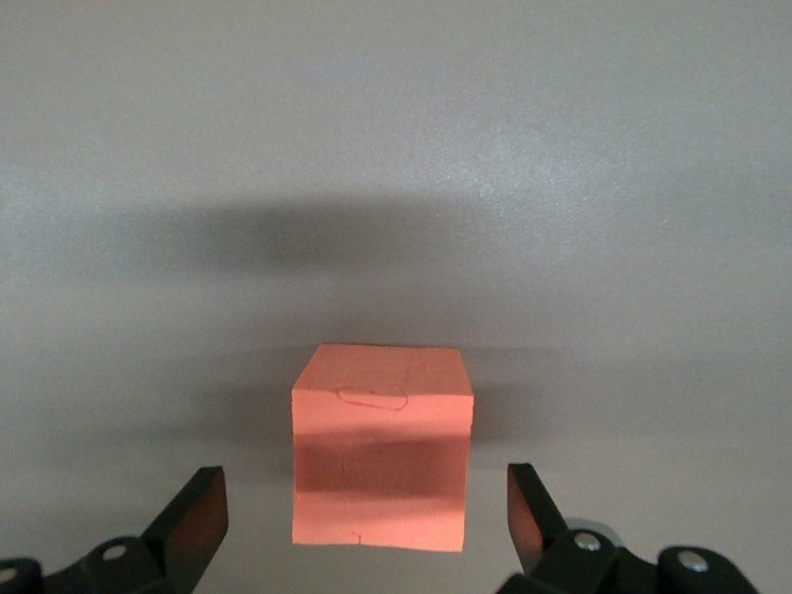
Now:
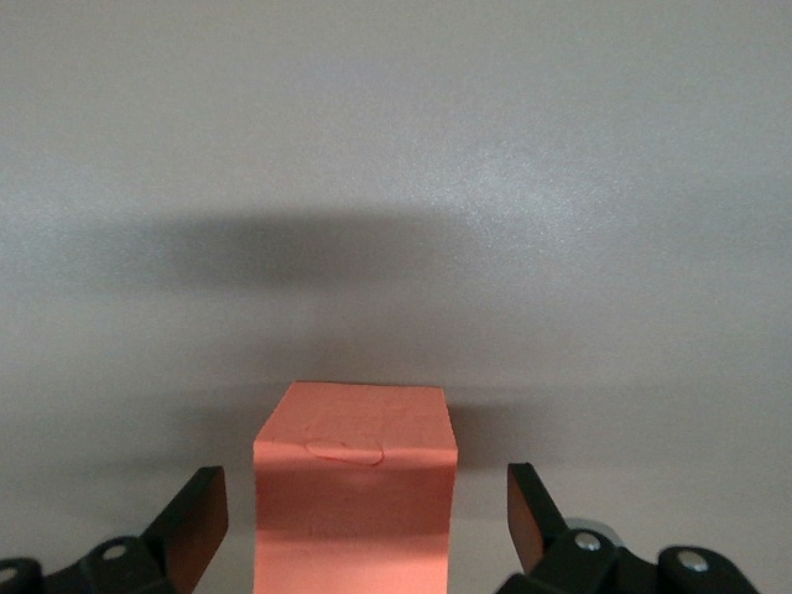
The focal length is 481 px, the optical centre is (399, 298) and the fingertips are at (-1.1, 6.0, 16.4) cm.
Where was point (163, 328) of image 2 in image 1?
[188, 307]
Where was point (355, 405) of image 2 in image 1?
[379, 361]
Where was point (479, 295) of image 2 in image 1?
[492, 261]
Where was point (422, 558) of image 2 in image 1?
[441, 507]
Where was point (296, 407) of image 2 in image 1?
[326, 363]
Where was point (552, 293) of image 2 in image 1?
[560, 260]
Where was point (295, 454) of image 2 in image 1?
[328, 401]
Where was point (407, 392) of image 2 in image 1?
[426, 352]
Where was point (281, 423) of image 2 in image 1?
[315, 375]
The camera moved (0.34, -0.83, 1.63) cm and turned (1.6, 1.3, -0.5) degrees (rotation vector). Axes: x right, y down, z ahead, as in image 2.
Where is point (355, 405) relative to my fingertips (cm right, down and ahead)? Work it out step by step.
Match in image 1: (379, 361)
Lens distortion: small
With the camera's turn undone = (379, 361) rotated by (-1.6, -1.3, 0.5) degrees = (367, 375)
Disparity in y = 375 - 405 = -30 px
Pixels from centre = 375 - 298 = 77 px
Depth = (focal length × move down - pixels from centre × move ahead) / disparity = (481 × (-0.83) - 77 × 1.63) / (-30) = (-399.23 - 125.51) / (-30) = -524.74 / (-30) = 17.5 cm
Right of the camera = (x - centre x) × depth / focal length = (355 - 399) × 17.5 / 481 = -1.6 cm
Down from the camera = (y - centre y) × depth / focal length = (405 - 298) × 17.5 / 481 = 3.9 cm
From the fingertips = (right, down, depth) - fingertips = (-1.6, 3.9, 17.5) - (-1.1, 6.0, 16.4) = (-0.5, -2.1, 1.1) cm
Between the fingers? no
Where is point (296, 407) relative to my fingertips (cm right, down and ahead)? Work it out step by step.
Match in image 1: (326, 363)
Lens distortion: small
With the camera's turn undone = (326, 363) rotated by (-1.6, -1.3, 0.5) degrees = (314, 376)
Disparity in y = 376 - 407 = -31 px
Pixels from centre = 376 - 298 = 78 px
Depth = (focal length × move down - pixels from centre × move ahead) / disparity = (481 × (-0.83) - 78 × 1.63) / (-31) = (-399.23 - 127.14) / (-31) = -526.37 / (-31) = 17.0 cm
Right of the camera = (x - centre x) × depth / focal length = (296 - 399) × 17.0 / 481 = -3.6 cm
Down from the camera = (y - centre y) × depth / focal length = (407 - 298) × 17.0 / 481 = 3.9 cm
From the fingertips = (right, down, depth) - fingertips = (-3.6, 3.9, 17.0) - (-1.1, 6.0, 16.4) = (-2.5, -2.1, 0.6) cm
Between the fingers? no
